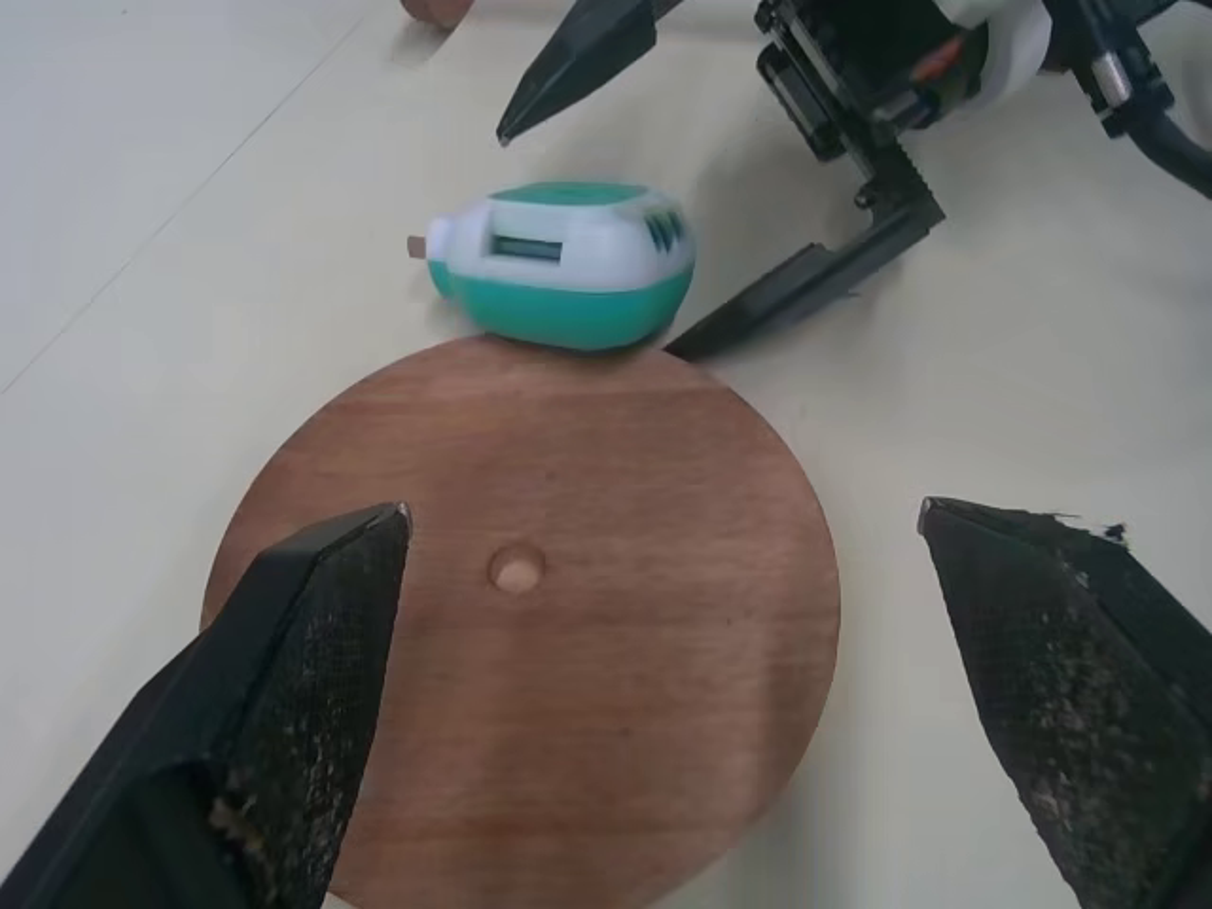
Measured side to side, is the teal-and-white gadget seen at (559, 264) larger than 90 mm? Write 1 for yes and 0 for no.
0
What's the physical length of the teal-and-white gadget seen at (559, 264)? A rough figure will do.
Around 73 mm, longest side.
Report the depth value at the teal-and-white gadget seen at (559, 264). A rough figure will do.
I'd estimate 185 mm.
